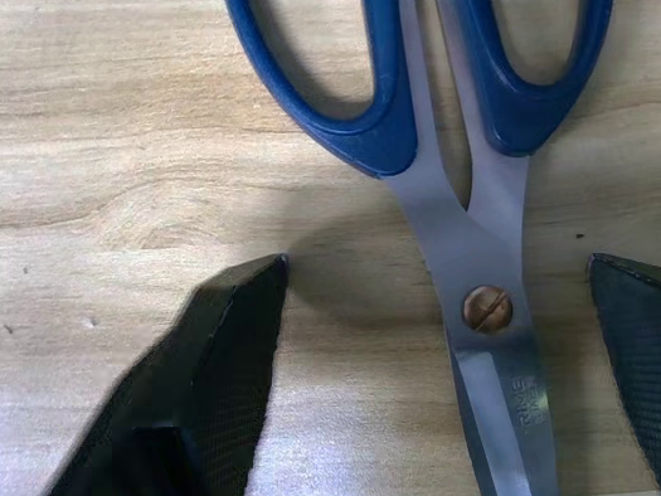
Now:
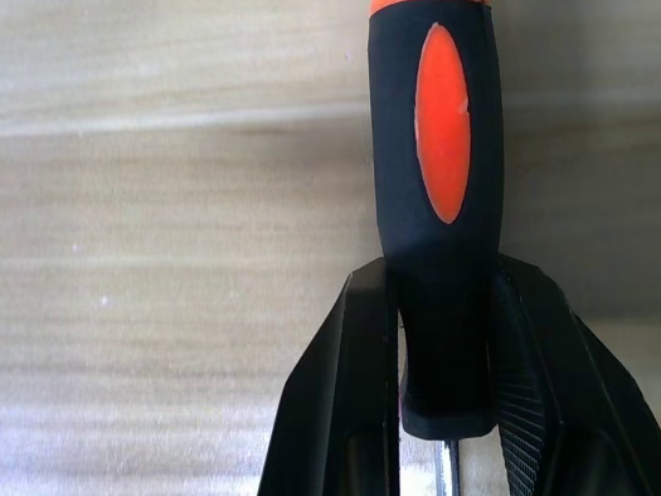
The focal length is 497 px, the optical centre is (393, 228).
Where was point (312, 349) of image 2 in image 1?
on the gripper
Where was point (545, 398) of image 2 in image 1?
on the gripper
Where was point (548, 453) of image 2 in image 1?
on the gripper
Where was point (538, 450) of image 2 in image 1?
on the gripper
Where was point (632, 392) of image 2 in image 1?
on the gripper
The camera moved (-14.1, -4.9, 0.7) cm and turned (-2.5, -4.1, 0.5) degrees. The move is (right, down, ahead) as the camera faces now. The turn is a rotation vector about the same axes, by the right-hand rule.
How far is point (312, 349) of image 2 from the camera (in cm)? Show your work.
Same point in image 1: it moves with the camera, so can't triangulate
Depth: about 7.0 cm
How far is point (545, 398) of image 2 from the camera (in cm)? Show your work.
Same point in image 1: it moves with the camera, so can't triangulate
Depth: about 6.1 cm
